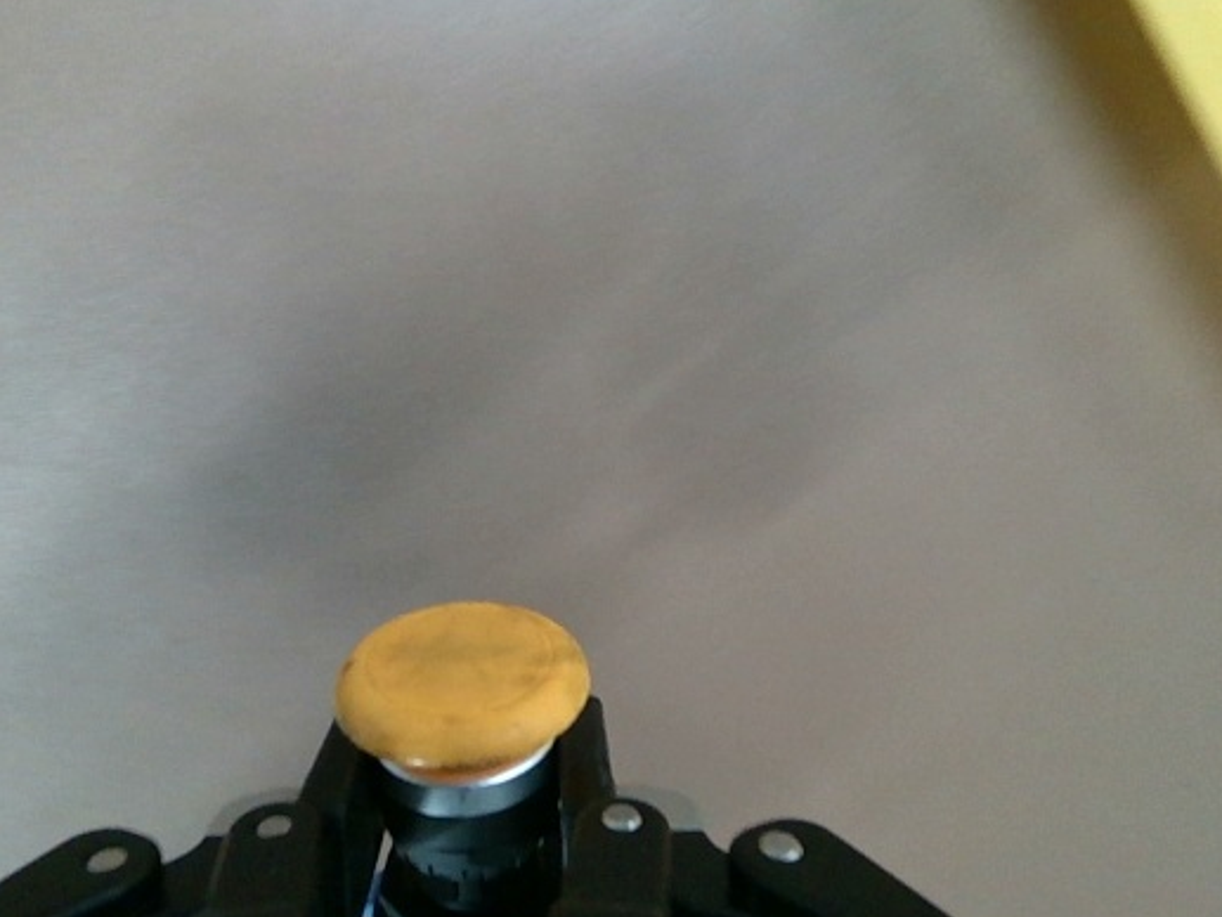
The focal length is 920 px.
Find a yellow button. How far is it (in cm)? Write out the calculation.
Pixel: (459, 691)
Edges: (336, 692), (587, 692)
Size in the image = 587 − 336 = 251 px
True size ≈ 3.9 cm
Distance = focal length × true size ÷ size in the image = 920 × 3.9 ÷ 251 = 14.3 cm
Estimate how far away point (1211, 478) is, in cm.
25.6
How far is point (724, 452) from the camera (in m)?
0.249
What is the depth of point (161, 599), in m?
0.262
